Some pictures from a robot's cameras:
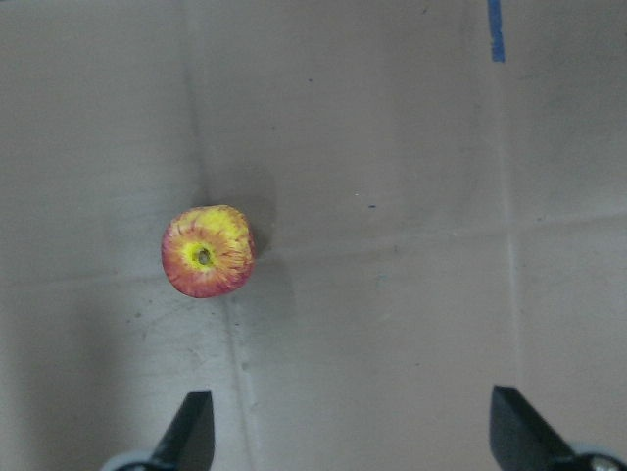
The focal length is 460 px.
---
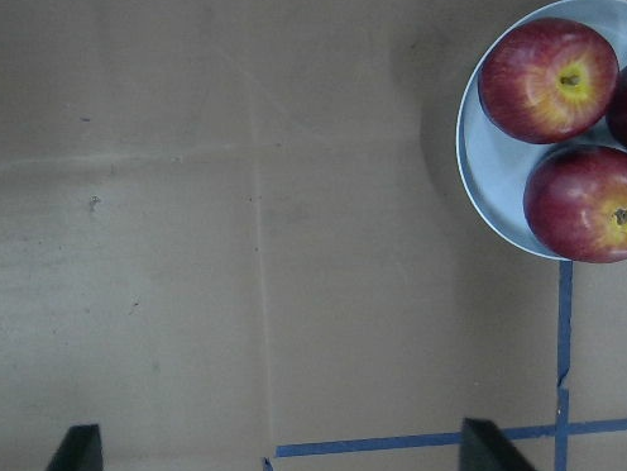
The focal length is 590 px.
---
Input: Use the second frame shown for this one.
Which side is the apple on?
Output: right
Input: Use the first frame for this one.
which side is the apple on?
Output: left
